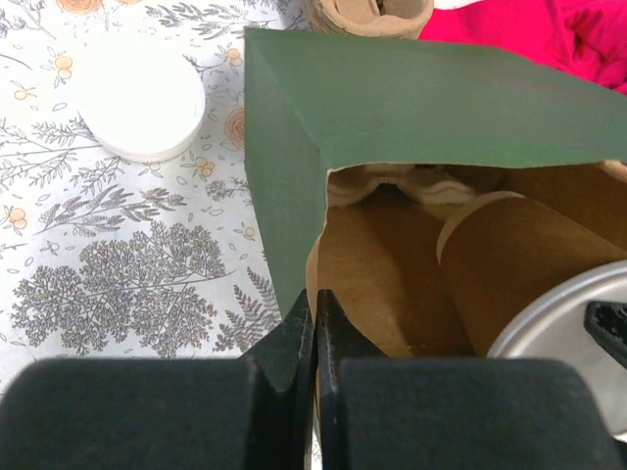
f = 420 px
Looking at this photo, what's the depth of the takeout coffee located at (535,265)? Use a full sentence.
The camera sees the takeout coffee located at (535,265) at a depth of 164 millimeters.

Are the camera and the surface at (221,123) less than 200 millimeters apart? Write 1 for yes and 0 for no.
0

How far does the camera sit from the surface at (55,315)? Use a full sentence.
Measured from the camera, the surface at (55,315) is 316 millimeters away.

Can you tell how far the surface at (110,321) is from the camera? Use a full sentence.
In camera coordinates, the surface at (110,321) has a depth of 323 millimeters.

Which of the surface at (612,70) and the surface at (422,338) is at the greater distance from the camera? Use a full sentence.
Between the surface at (612,70) and the surface at (422,338), the one lying at greater depth is the surface at (612,70).

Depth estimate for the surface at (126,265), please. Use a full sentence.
The scene depth at the surface at (126,265) is 333 millimeters.

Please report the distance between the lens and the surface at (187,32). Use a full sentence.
The estimated depth of the surface at (187,32) from the camera is 379 millimeters.

